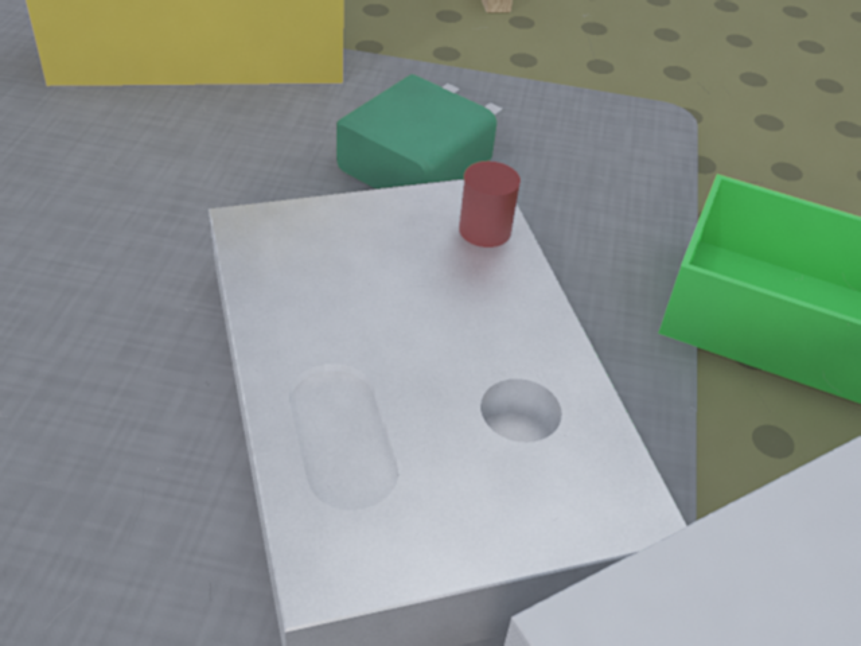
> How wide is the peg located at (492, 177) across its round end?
around 0.7 inches
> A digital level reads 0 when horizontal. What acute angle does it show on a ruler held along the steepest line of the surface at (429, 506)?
around 0 degrees
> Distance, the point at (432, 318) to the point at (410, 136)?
around 3.9 inches
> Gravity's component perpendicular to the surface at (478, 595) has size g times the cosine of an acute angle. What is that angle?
around 89 degrees
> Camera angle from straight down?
around 45 degrees
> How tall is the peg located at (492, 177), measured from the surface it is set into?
around 0.8 inches
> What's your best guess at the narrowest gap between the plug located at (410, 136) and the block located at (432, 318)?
around 0.6 inches
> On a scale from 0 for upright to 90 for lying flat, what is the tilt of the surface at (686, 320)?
around 0 degrees
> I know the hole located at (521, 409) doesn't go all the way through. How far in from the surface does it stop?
around 0.6 inches
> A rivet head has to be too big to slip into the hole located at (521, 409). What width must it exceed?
around 0.9 inches
